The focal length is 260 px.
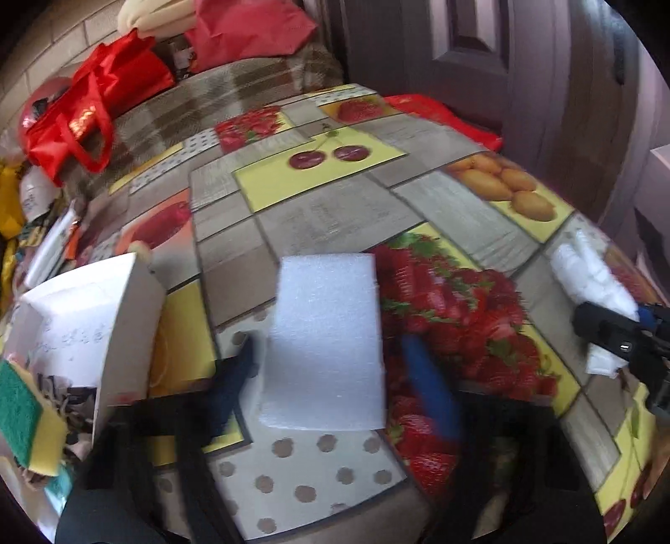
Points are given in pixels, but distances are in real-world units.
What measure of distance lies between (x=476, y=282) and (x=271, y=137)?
299 millimetres

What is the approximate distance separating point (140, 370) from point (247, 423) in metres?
0.07

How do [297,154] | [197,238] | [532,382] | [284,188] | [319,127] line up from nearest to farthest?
[532,382]
[197,238]
[284,188]
[297,154]
[319,127]

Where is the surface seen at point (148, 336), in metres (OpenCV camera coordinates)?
(-0.110, 0.038, 0.124)

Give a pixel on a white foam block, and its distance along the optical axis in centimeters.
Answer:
(329,339), 10.7 centimeters

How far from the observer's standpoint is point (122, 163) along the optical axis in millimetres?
394

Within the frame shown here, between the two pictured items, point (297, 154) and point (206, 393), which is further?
point (297, 154)

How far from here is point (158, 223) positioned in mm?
219

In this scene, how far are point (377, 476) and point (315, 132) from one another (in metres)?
0.34

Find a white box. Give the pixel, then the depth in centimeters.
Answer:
[126,318], 10.6 centimeters

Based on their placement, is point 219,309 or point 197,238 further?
point 197,238

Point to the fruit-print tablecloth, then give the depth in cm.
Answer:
[318, 218], 18.5 cm

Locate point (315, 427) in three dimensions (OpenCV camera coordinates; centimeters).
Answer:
(-0.6, 5.9, 8.6)

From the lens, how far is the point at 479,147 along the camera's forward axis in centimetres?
23.3

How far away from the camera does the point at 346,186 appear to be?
0.675 feet

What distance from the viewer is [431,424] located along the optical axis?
9.3cm

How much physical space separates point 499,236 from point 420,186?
7.7cm

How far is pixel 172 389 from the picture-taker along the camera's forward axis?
11.5 centimetres

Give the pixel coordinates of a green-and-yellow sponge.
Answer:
[25,423]

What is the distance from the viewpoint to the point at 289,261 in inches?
5.41

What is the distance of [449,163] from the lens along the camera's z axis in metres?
0.21
